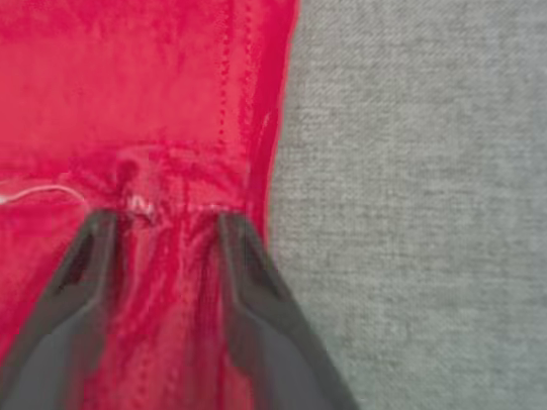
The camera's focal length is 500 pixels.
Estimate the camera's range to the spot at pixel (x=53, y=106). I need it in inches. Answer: 3.9 in
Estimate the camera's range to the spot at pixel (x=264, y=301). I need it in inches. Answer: 3.1 in
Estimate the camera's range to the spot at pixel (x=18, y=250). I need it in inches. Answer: 3.7 in
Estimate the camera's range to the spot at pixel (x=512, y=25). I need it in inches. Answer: 4.5 in
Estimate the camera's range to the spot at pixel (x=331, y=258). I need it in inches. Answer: 4.0 in
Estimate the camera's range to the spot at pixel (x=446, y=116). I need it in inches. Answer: 4.3 in
